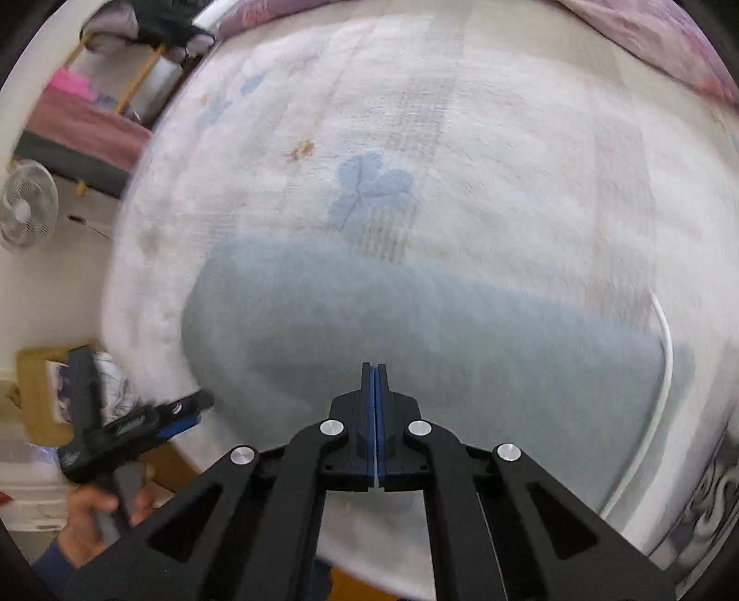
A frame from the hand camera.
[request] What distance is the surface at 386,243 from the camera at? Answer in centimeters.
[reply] approximately 28.0cm
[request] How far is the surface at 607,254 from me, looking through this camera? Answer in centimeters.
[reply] approximately 19.9cm
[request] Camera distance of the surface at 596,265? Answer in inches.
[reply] approximately 8.0in
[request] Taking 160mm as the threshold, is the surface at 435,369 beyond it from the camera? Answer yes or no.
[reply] yes
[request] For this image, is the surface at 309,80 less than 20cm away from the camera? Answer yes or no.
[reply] no
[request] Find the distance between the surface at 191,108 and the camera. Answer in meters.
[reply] approximately 0.495m
